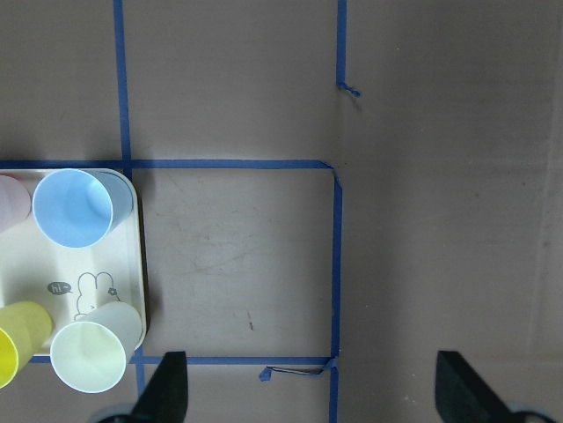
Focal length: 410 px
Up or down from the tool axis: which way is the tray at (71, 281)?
down
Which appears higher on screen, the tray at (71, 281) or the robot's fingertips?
the tray at (71, 281)
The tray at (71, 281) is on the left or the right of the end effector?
left
